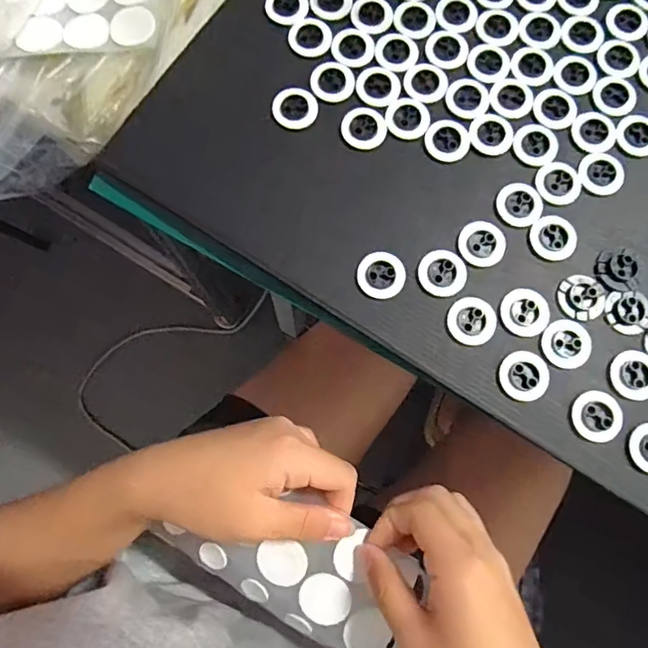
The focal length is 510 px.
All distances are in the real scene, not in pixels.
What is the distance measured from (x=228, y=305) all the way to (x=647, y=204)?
805 mm

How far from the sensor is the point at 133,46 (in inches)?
12.91

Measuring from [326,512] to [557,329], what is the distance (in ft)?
0.558

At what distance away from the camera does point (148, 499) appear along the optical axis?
10.19 inches

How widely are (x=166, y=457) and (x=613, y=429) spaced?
9.77 inches

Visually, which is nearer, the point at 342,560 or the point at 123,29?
the point at 342,560

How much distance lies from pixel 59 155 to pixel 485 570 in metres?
0.344

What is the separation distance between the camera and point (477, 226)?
0.310m

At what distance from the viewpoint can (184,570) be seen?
0.378 m

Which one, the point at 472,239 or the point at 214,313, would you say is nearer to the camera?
the point at 472,239

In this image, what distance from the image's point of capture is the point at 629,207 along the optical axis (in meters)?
0.316

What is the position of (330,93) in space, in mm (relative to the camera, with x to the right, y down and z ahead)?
(4, -147, 324)

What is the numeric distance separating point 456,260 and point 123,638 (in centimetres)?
25.5

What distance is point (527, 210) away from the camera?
1.028 ft

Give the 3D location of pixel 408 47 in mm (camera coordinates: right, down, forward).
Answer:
(55, -181, 332)

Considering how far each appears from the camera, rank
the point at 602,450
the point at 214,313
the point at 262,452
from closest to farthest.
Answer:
the point at 262,452, the point at 602,450, the point at 214,313

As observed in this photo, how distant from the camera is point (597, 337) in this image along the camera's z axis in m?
0.300

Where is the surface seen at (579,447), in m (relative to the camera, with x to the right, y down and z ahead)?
(0.145, 0.070, 0.288)

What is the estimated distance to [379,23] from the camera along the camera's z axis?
1.101ft

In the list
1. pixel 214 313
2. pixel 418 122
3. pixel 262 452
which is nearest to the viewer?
pixel 262 452

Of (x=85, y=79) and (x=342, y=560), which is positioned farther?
(x=85, y=79)

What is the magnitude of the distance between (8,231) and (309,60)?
88.2 centimetres

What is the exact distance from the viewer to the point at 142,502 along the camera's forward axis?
0.260m
